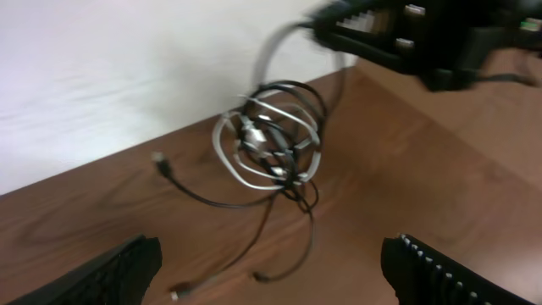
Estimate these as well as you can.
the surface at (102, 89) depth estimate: 45.1 centimeters
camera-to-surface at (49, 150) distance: 45.9 centimeters
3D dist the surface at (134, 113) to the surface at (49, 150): 14.7 centimeters
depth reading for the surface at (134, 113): 52.6 centimeters
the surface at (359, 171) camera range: 65.5 centimeters
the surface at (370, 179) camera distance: 64.6 centimeters
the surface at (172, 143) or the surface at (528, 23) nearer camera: the surface at (528, 23)
